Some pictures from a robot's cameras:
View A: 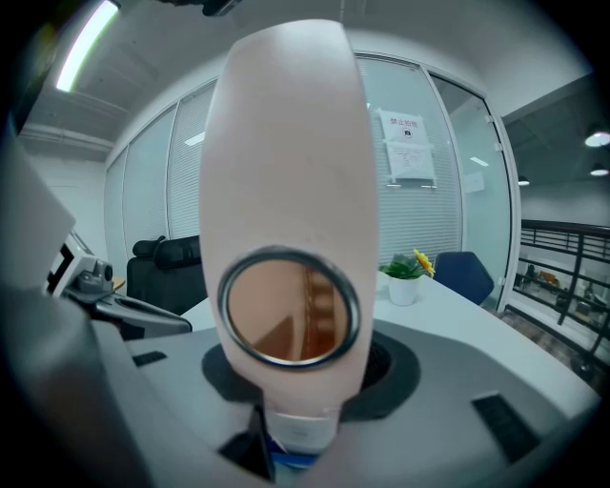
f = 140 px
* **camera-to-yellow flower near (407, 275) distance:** 37.0 cm.
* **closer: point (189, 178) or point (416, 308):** Point (416, 308).
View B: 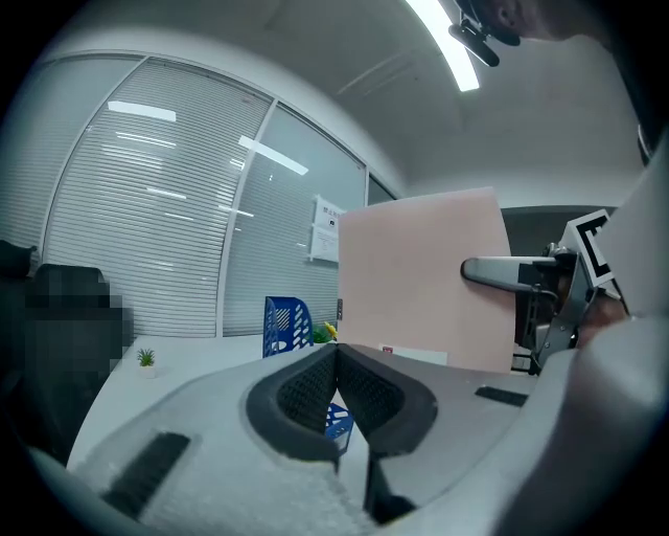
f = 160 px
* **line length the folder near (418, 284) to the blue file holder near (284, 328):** 36.3 cm.
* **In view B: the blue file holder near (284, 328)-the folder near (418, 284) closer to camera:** The folder.
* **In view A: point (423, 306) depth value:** 36.1 cm.
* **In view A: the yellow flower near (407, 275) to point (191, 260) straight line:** 107.3 cm.
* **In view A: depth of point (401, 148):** 67.8 cm.
